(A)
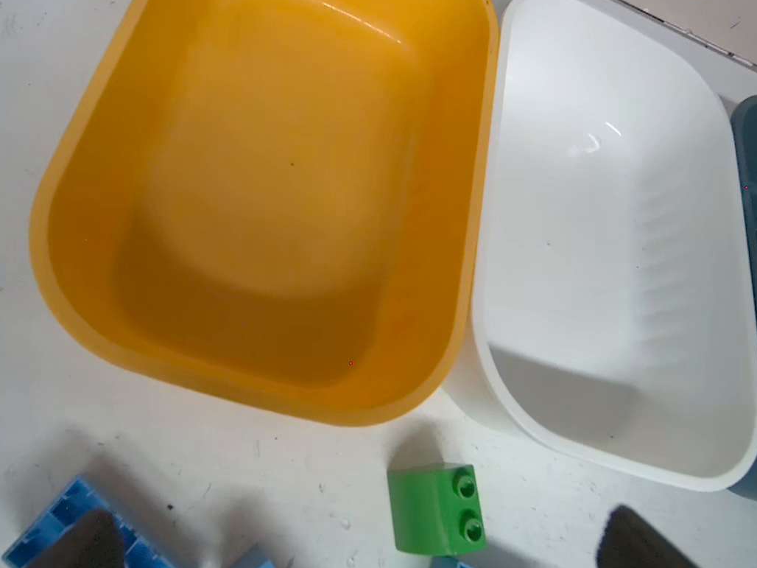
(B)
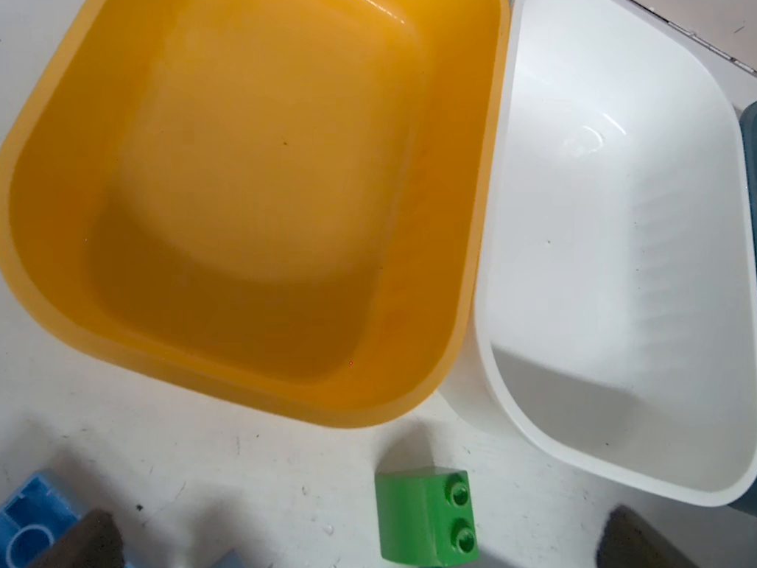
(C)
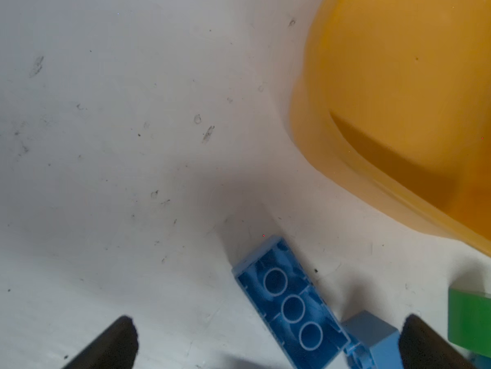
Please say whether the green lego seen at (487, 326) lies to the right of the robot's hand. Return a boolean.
True
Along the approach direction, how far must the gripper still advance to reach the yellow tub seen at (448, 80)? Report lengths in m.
0.153
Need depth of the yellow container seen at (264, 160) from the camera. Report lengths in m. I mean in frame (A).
0.267
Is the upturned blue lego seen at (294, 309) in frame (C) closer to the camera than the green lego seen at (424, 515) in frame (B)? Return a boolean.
True
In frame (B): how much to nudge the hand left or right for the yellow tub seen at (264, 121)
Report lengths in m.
left: 0.044
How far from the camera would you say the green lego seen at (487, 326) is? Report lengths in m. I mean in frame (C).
0.169
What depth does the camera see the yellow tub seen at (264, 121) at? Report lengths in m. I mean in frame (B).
0.254
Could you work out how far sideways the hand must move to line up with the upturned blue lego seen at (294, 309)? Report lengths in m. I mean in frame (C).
right: 0.016
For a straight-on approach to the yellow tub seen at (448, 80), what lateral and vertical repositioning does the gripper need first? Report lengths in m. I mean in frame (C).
right: 0.142 / up: 0.051
